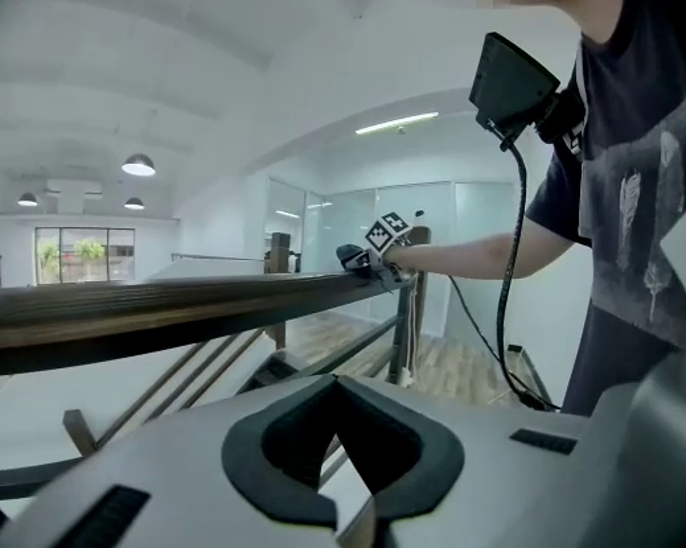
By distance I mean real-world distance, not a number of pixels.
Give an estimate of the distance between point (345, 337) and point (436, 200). Estimated: 246.3 cm.
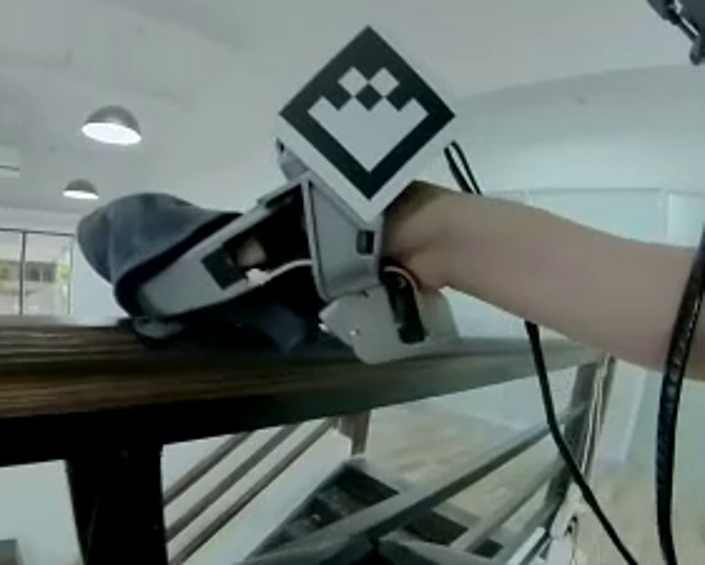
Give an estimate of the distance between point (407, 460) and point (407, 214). Estimated: 253.0 cm.
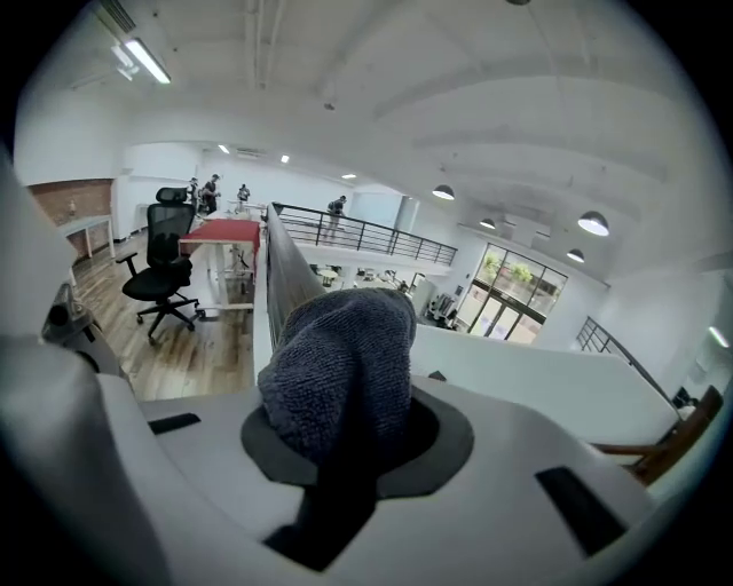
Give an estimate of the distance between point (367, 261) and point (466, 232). Estimated: 494.6 cm.
